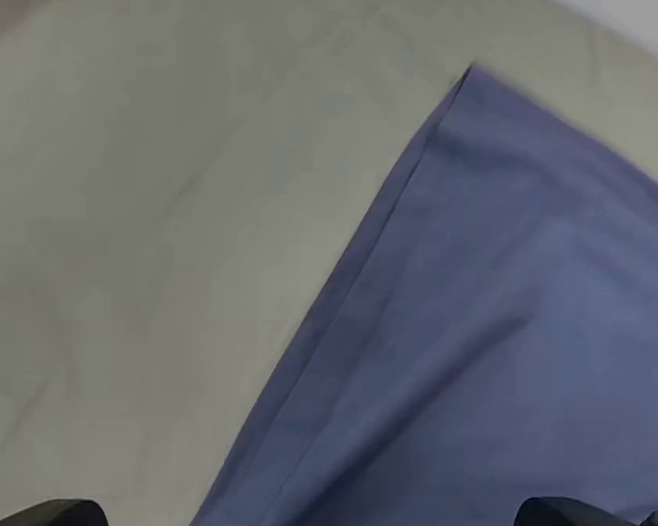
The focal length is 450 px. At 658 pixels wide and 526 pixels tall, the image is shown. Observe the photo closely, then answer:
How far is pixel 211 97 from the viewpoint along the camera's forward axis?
31.4 cm

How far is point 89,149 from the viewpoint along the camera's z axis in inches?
10.36

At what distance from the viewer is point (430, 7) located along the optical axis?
20.87 inches

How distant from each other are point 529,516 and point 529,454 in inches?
4.77

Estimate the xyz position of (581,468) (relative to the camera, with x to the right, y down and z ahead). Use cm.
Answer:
(13.3, 10.5, 19.2)

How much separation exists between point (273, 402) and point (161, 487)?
0.061m

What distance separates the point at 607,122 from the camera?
1.449 feet

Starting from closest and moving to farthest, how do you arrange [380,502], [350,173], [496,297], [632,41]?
[380,502]
[496,297]
[350,173]
[632,41]

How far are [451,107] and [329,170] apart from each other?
15.4 centimetres

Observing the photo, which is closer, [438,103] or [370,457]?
[370,457]

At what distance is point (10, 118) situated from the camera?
0.895 ft

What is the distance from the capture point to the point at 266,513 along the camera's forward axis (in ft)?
0.518

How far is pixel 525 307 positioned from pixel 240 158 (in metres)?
0.199

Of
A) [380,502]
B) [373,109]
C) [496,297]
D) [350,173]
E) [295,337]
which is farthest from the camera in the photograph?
[373,109]

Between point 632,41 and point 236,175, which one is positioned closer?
point 236,175

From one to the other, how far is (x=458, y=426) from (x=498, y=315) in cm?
7.4

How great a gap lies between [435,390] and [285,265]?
100 mm

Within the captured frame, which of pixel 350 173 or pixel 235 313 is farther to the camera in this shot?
pixel 350 173

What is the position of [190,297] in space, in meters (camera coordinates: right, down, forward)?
(-0.068, 0.016, 0.213)

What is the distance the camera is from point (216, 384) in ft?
0.620

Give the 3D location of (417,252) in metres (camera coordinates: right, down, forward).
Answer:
(0.052, -0.007, 0.257)

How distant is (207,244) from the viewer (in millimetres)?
233

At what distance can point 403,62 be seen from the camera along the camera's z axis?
1.324ft
